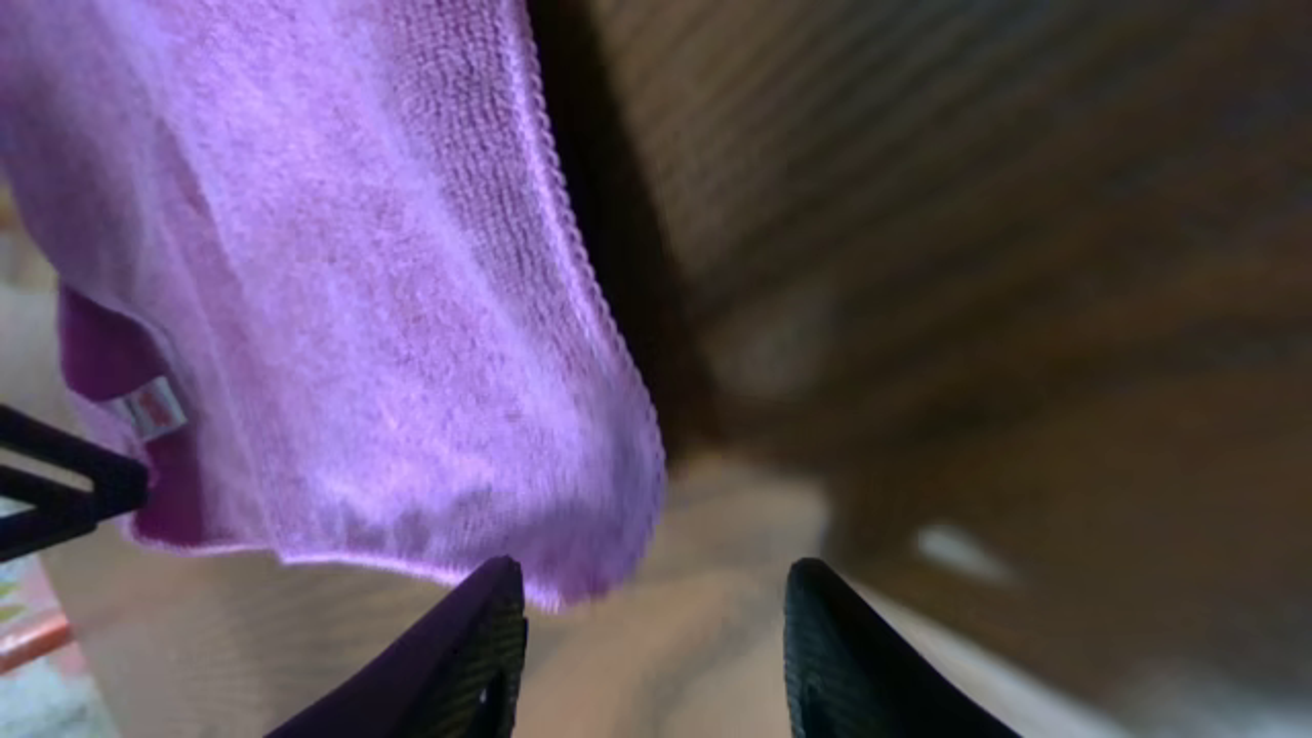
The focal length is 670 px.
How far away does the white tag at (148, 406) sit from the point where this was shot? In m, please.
0.249 m
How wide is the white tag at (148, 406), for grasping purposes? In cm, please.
1.9 cm
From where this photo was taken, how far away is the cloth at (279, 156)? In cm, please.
16.0 cm
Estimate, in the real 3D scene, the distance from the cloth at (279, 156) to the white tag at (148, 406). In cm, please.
14.9 cm
